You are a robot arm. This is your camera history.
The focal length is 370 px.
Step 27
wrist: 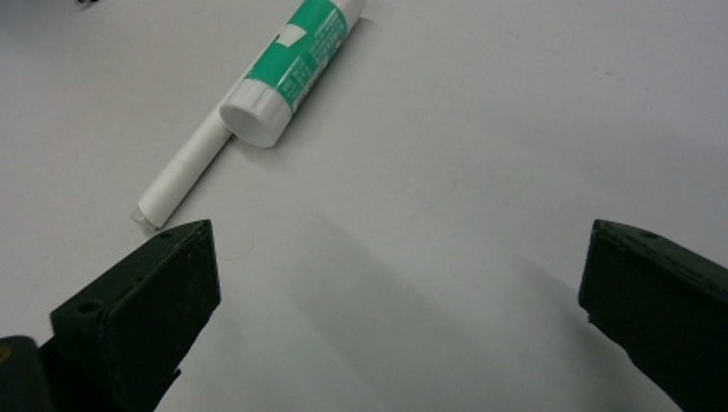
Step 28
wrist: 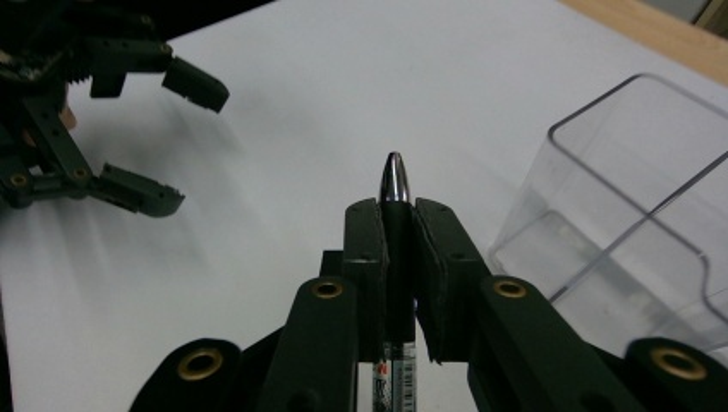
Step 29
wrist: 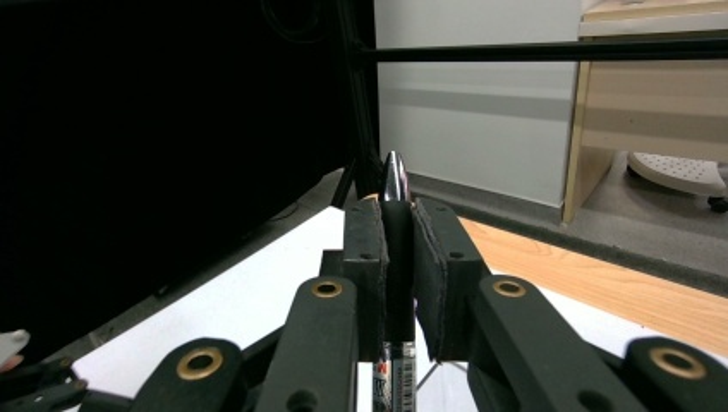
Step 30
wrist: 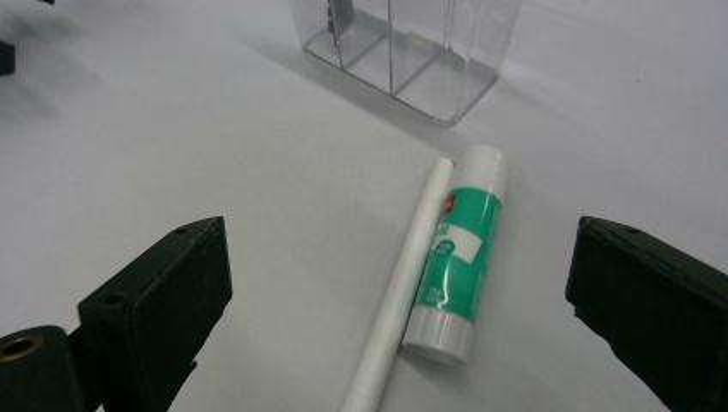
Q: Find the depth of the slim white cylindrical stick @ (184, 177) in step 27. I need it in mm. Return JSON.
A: {"value_mm": 150}
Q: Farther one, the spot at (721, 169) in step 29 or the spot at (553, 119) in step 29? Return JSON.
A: {"value": "spot at (721, 169) in step 29"}
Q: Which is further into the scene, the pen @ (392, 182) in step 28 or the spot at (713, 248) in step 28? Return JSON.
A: {"value": "spot at (713, 248) in step 28"}
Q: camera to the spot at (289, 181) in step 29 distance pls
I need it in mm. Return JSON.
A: {"value_mm": 1584}
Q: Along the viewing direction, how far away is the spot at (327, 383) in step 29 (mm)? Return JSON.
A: {"value_mm": 48}
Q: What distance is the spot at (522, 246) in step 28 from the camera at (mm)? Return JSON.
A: {"value_mm": 191}
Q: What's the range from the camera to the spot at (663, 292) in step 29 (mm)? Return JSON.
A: {"value_mm": 366}
